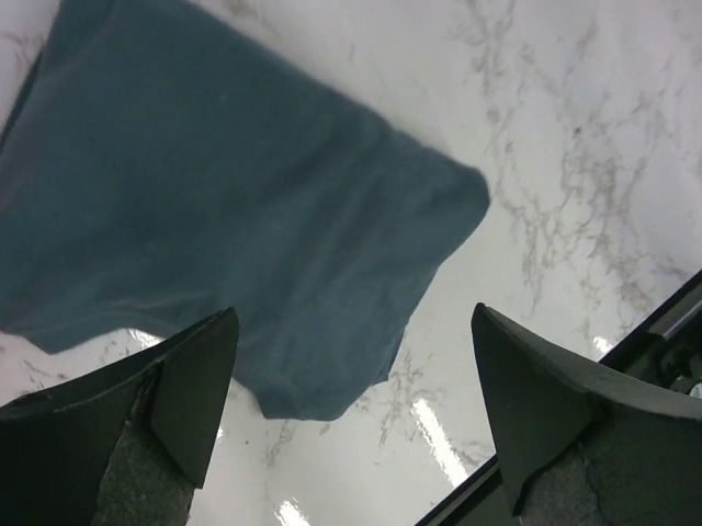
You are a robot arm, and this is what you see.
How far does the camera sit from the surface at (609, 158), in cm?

41.1 cm

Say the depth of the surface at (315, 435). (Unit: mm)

330 mm

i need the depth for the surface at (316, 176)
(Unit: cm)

23.5 cm

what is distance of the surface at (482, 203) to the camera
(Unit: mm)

271 mm

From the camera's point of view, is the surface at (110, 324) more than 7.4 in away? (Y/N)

Y

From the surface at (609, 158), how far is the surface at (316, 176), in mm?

323 mm

